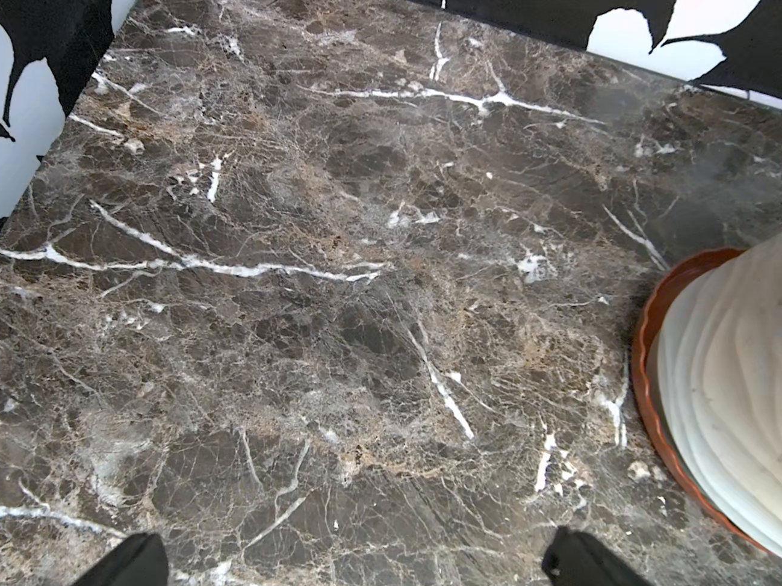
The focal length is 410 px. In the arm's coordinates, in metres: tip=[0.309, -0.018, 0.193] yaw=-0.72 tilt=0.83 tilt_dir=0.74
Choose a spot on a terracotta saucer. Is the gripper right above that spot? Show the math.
Terracotta saucer: at (651, 315)
Going straight down, the gripper lands at: (328, 507)
Gap right in the picture ~ 0.237 m
Gap up in the picture ~ 0.121 m
Picture right, in the arm's axes = (cos(yaw), sin(yaw)) = (cos(-0.72), sin(-0.72)) = (0.752, -0.659)
Picture up, in the arm's axes = (-sin(yaw), cos(yaw)) = (0.659, 0.752)
Move = gap right * picture right + gap up * picture up = 0.237 * (0.752, -0.659) + 0.121 * (0.659, 0.752) = (0.258, -0.065) m
Target = tip + move = (0.309, -0.018) + (0.258, -0.065) = (0.567, -0.083) m
Distance to move = sqrt(0.258**2 + (-0.065)**2) = 0.266 m
Lined up (within 0.02 m)? 0.266 >= 0.02, so no
